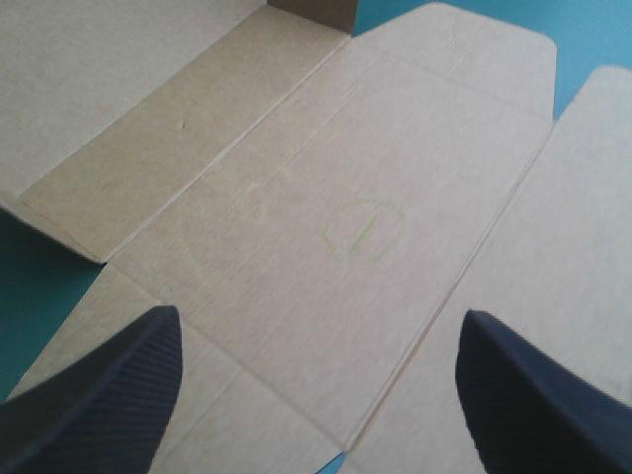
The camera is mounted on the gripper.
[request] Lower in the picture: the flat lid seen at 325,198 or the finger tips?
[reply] The finger tips.
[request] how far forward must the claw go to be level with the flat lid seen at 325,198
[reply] 21.1 centimetres.
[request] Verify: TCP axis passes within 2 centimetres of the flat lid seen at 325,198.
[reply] No.
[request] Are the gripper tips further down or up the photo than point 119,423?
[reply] Up.
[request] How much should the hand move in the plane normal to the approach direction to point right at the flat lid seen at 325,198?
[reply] 0.5 centimetres to the right and 3.4 centimetres down.
